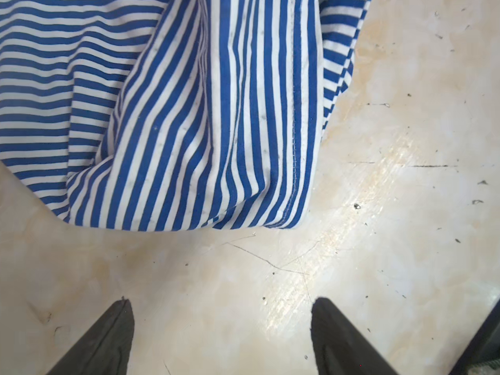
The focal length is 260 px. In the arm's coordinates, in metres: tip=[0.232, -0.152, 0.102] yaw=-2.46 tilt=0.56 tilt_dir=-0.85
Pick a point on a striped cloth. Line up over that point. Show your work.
Striped cloth: pixel (145, 70)
Where the gripper would land: (219, 257)
Offset right in the image ≈ -0.044 m
Offset up in the image ≈ 0.111 m
Image right, in the arm's axes = (cos(yaw), sin(yaw)) = (cos(-2.46), sin(-2.46)) = (-0.777, -0.630)
Image up, in the arm's axes = (-sin(yaw), cos(yaw)) = (0.630, -0.777)
Move = offset right · image right + offset up · image up = -0.044 · (-0.777, -0.630) + 0.111 · (0.630, -0.777) = (0.104, -0.059) m
Target = tip + move = (0.232, -0.152) + (0.104, -0.059) = (0.336, -0.211) m
Distance to move = √(0.104² + (-0.059)²) = 0.120 m
Lined up to begin with (within 0.02 m)? 0.120 ≥ 0.02, so no
